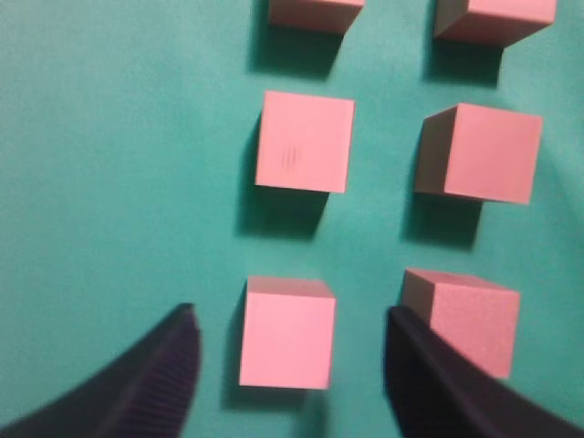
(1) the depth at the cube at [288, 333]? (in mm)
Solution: The camera is 145 millimeters from the cube at [288, 333].
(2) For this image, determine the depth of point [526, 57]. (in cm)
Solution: Looks like 18.0 centimeters.
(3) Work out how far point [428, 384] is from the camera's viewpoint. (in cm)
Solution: Estimated at 8.0 centimeters.
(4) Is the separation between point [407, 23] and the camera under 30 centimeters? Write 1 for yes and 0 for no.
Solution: 1
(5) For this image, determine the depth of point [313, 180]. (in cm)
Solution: The camera is 14.5 centimeters from point [313, 180].
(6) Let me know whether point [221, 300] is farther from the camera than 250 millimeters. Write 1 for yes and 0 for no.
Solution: 0
